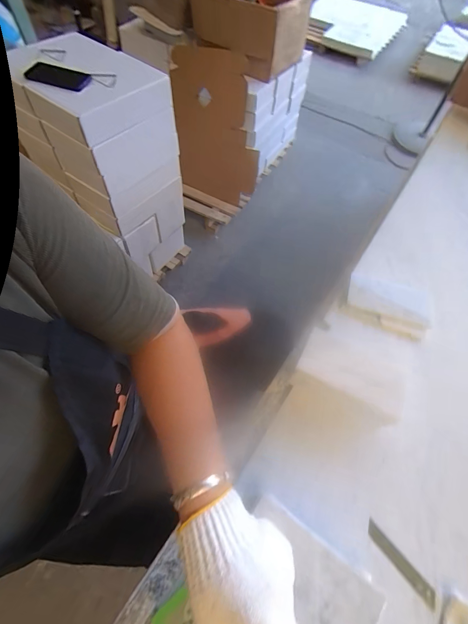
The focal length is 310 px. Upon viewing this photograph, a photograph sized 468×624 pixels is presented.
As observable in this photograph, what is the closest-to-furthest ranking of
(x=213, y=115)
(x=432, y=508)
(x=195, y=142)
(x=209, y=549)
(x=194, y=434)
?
1. (x=209, y=549)
2. (x=194, y=434)
3. (x=432, y=508)
4. (x=213, y=115)
5. (x=195, y=142)

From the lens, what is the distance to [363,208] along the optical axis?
1900 mm

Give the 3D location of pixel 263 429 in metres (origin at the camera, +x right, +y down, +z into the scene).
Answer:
(0.044, 0.180, 0.470)

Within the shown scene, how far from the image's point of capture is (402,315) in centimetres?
55.0

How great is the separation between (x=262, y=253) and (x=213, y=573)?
1.504 meters

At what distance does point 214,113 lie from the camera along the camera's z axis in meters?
1.370

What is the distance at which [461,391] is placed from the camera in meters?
0.508

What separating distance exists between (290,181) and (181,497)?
1942 mm

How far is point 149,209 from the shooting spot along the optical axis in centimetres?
107.0

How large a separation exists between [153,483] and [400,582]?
367 mm

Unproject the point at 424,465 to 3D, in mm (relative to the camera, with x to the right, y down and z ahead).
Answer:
(276, 222, 447)

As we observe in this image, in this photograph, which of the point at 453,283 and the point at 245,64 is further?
the point at 245,64

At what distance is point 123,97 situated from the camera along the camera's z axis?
791mm

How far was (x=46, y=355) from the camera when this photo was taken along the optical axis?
235mm

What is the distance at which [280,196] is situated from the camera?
1.909 m

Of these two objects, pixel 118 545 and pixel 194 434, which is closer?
pixel 194 434

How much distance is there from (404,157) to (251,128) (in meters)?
1.264

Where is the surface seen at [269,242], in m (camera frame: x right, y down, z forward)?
(0.195, -0.386, 1.712)

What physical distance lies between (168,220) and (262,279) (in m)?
0.562

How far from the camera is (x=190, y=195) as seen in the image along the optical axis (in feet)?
5.438

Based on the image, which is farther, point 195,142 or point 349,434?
point 195,142

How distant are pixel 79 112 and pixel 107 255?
26.83 inches

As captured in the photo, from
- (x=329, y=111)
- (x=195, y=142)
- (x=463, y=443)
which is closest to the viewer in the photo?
(x=463, y=443)
